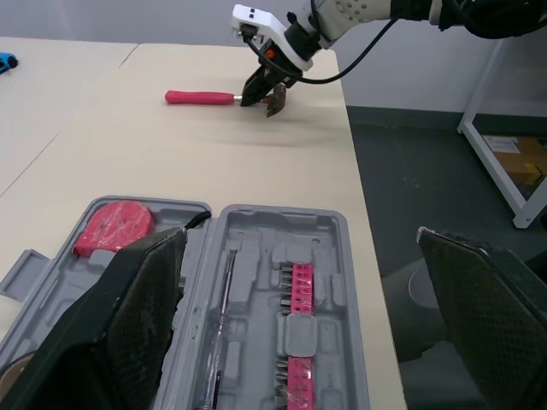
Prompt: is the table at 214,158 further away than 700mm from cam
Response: No.

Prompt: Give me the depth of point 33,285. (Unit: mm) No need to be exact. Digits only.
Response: 253

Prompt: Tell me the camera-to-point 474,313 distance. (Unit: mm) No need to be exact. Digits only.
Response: 74

